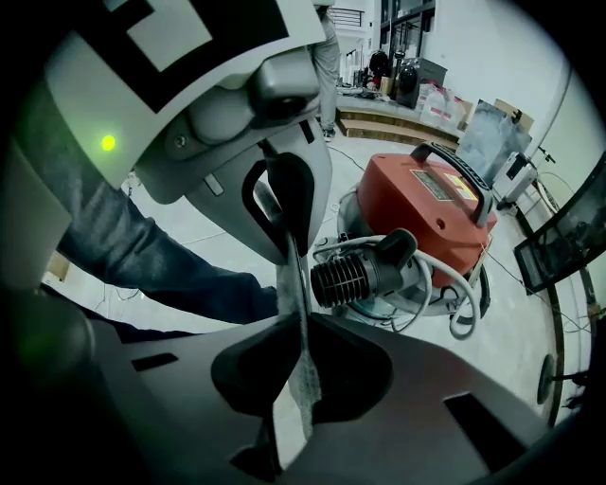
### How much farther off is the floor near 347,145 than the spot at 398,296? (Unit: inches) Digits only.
36.9

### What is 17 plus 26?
17 plus 26 is 43.

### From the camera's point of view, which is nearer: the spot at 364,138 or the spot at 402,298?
spot at 402,298

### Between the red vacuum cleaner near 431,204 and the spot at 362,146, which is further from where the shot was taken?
spot at 362,146

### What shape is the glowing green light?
Small and round

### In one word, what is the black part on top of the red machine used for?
Carrying

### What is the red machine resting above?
The red machine is above the pale floor.

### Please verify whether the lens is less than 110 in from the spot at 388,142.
Yes

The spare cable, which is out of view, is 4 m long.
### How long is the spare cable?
The spare cable is 4 m long.

